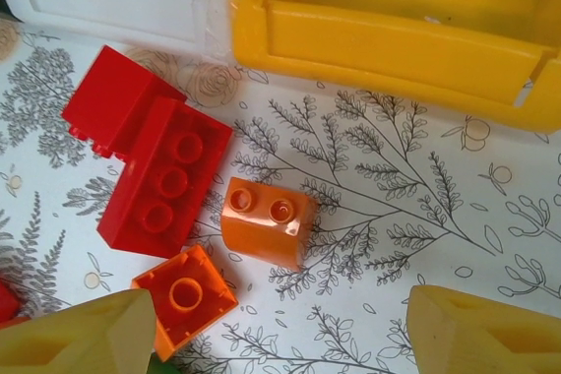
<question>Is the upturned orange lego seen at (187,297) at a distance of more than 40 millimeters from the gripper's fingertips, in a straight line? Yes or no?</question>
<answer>Yes</answer>
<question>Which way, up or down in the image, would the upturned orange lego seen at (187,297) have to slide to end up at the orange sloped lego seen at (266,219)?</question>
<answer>up</answer>
